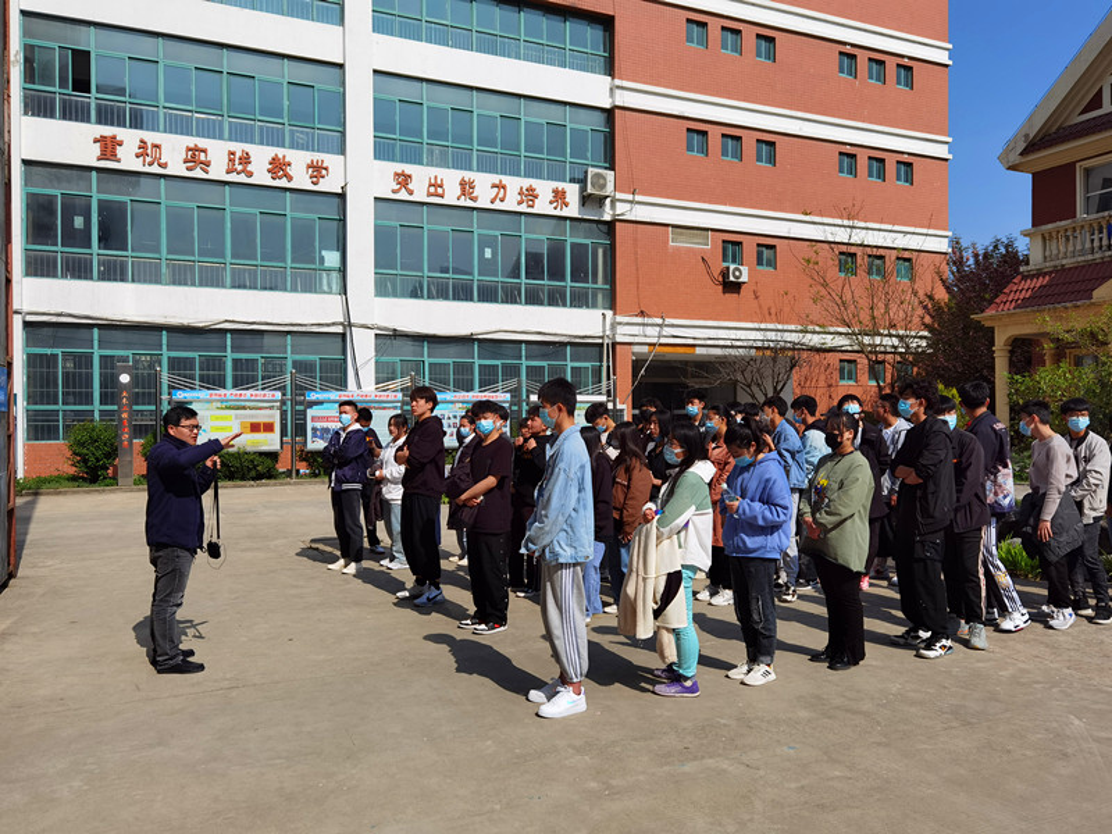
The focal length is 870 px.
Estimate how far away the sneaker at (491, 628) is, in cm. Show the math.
Edges: (472, 629), (506, 628)
Real size parallel to the image plane ≈ 25.7 cm
Size in pixels = √((506 - 472)² + (629 - 628)²) = 34 px
Depth = focal length × real size / size in pixels = 870 × 25.7 / 34 = 657.6 cm
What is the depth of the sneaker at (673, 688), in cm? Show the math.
Edges: (652, 689), (699, 688)
Real size parallel to the image plane ≈ 26.0 cm
Size in pixels = √((699 - 652)² + (689 - 688)²) = 47 px
Depth = focal length × real size / size in pixels = 870 × 26.0 / 47 = 481.3 cm
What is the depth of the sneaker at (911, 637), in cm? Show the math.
Edges: (891, 636), (926, 642)
Real size parallel to the image plane ≈ 24.0 cm
Size in pixels = √((926 - 891)² + (642 - 636)²) = 36 px
Depth = focal length × real size / size in pixels = 870 × 24.0 / 36 = 580.0 cm
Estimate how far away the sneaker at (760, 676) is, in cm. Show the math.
Edges: (741, 680), (776, 676)
Real size parallel to the image plane ≈ 21.3 cm
Size in pixels = √((776 - 741)² + (680 - 676)²) = 35 px
Depth = focal length × real size / size in pixels = 870 × 21.3 / 35 = 529.5 cm
